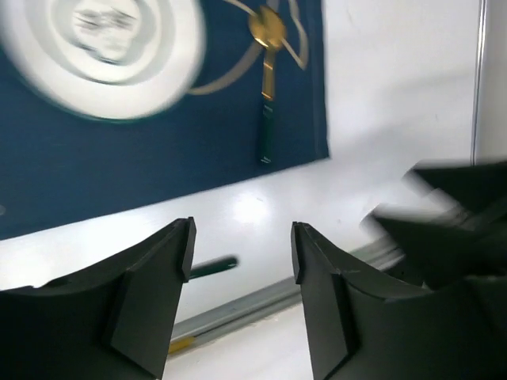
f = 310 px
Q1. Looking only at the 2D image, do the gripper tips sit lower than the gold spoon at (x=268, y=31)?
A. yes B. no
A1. A

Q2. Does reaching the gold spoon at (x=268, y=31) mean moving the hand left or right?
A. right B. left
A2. A

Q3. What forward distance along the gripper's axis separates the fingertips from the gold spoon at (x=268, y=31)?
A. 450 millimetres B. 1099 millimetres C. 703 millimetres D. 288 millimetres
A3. D

